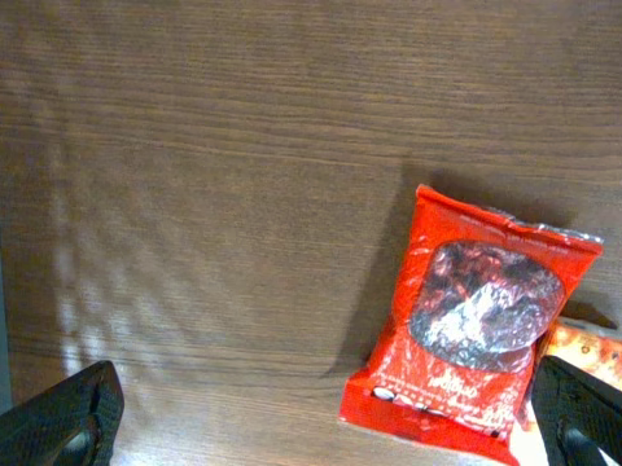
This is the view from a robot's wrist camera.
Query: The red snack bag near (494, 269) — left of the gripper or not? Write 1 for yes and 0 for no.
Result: 0
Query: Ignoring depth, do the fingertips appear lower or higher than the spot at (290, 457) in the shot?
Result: Higher.
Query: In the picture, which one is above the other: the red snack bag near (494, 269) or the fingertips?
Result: The red snack bag near (494, 269).
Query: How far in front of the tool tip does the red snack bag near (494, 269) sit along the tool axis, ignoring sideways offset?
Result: Roughly 142 mm.
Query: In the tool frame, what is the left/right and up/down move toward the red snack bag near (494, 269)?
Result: Right: 96 mm / down: 55 mm.
